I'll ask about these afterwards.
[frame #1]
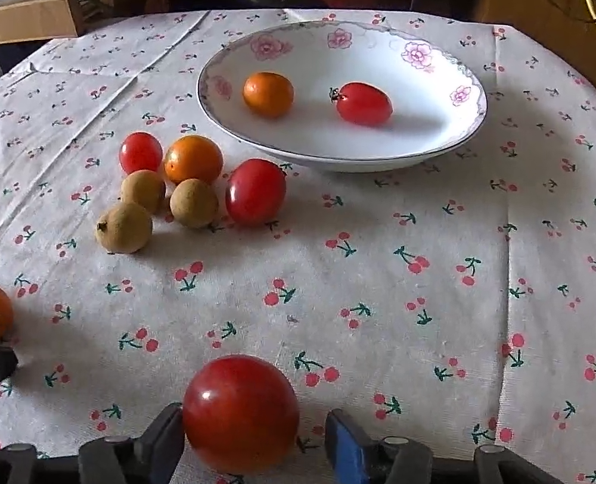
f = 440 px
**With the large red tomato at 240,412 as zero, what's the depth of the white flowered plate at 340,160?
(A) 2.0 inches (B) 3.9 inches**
(B)

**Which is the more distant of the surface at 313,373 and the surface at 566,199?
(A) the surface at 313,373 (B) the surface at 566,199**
(B)

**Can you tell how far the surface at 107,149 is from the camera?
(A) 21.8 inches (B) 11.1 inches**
(B)

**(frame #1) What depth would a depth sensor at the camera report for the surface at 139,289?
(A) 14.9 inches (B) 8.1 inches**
(B)

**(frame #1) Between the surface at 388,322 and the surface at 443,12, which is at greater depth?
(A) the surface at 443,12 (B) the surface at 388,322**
(A)

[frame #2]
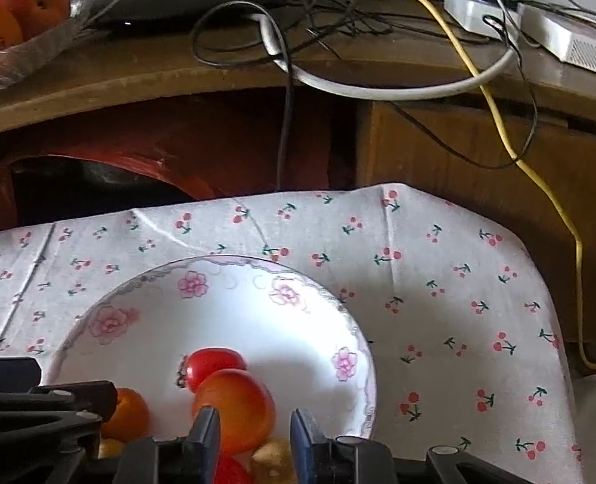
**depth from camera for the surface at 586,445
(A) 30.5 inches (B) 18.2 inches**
(B)

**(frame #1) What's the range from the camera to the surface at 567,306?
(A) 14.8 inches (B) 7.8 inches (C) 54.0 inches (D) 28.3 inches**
(B)

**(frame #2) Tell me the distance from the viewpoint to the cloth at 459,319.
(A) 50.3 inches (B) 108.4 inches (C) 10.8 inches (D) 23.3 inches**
(C)

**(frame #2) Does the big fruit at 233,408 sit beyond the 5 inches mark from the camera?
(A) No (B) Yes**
(B)

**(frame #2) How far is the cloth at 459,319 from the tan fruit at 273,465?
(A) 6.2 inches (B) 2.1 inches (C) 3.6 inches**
(A)

